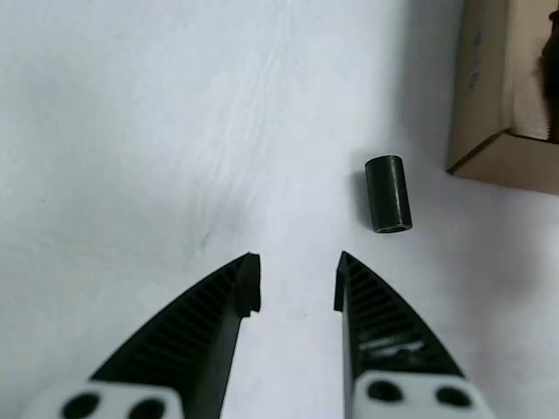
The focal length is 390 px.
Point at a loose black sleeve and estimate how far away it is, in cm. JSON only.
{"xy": [387, 195], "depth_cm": 18.7}
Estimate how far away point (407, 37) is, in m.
0.233
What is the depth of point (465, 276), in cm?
19.2
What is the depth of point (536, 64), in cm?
22.4
